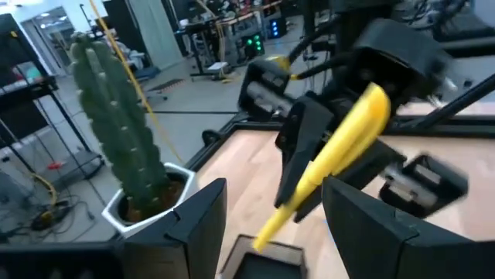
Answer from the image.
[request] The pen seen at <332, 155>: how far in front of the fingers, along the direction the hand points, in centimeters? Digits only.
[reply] 3.6
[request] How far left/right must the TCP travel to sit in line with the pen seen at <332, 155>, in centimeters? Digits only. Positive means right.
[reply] 3.7
